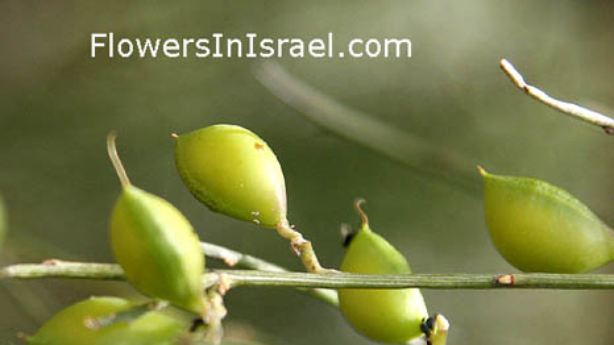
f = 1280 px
* **measured depth of the green seed pod @ 156,245:** 4 in
* **the surface at 189,278 distance to camera:** 4 in
* **3D dist the surface at 352,299 to the green seed pod @ 156,245:** 1 in
* **the surface at 128,213 z distance from camera:** 4 in
* **the surface at 269,187 z-depth:** 5 in
